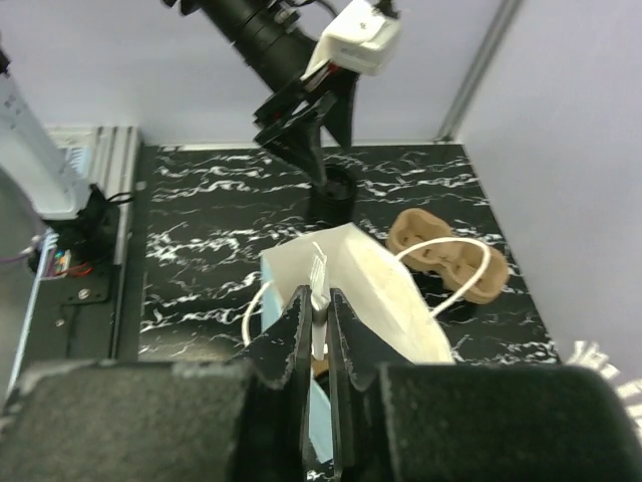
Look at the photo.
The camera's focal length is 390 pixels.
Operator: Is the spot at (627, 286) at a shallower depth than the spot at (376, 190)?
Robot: Yes
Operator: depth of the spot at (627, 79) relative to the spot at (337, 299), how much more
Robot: 39.7 centimetres
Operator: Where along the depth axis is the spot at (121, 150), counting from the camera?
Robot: 80.7 centimetres
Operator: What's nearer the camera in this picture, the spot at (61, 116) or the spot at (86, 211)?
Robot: The spot at (86, 211)
